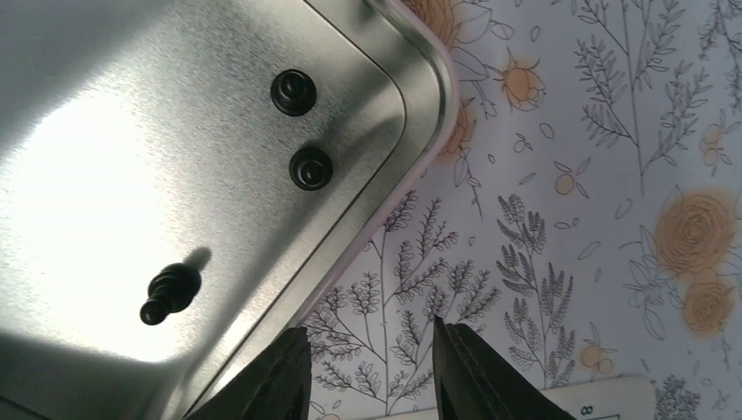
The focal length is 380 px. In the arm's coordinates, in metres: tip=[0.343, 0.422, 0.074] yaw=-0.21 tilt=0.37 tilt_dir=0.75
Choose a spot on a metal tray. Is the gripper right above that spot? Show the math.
Metal tray: pixel (106, 148)
Where the gripper would land: (349, 274)
Offset right in the image ≈ -0.085 m
Offset up in the image ≈ 0.052 m
Image right, in the arm's axes = (cos(yaw), sin(yaw)) = (cos(-0.21), sin(-0.21)) = (0.978, -0.208)
Image up, in the arm's axes = (-sin(yaw), cos(yaw)) = (0.208, 0.978)
Move = offset right × image right + offset up × image up = -0.085 × (0.978, -0.208) + 0.052 × (0.208, 0.978) = (-0.072, 0.069) m
Target = tip + move = (0.343, 0.422) + (-0.072, 0.069) = (0.271, 0.491) m
Distance to move = √((-0.072)² + 0.069²) = 0.100 m
Lined up (within 0.02 m)? 0.100 ≥ 0.02, so no
